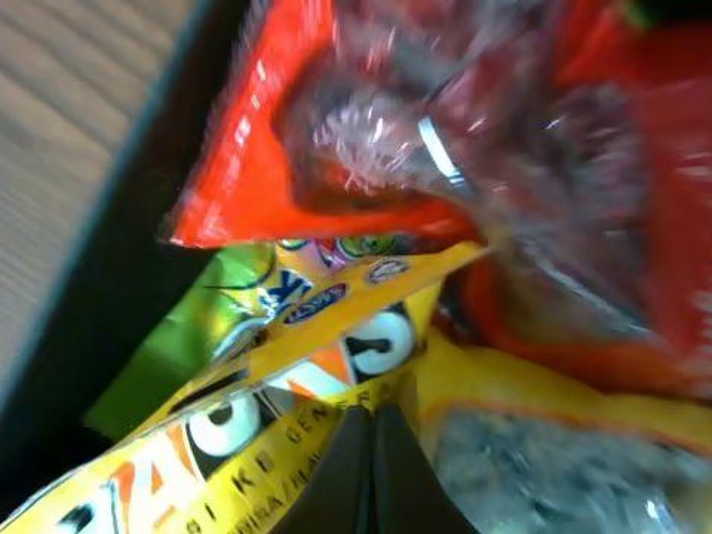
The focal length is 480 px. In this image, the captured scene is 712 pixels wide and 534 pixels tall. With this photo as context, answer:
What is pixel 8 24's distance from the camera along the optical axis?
0.594ft

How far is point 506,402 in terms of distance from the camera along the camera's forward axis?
10.7 cm

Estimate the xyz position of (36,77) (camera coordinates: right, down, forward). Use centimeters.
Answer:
(-11.9, -7.0, 18.0)

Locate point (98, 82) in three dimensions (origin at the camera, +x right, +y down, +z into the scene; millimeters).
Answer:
(-93, -67, 175)

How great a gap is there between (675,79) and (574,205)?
0.027 meters

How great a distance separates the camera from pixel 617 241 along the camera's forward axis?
9.2 cm

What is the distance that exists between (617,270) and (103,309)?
0.113 metres

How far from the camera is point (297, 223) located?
0.345 ft

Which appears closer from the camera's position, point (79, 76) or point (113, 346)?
point (113, 346)

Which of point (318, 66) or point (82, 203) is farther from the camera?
point (82, 203)

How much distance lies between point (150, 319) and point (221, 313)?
19 mm

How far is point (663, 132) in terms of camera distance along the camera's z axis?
8.5 cm

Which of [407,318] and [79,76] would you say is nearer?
[407,318]

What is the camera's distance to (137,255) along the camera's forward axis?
0.113 metres

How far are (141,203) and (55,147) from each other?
105 mm

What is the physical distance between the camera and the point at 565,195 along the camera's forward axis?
9.3cm

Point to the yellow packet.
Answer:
(266,430)

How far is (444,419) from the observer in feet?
0.353
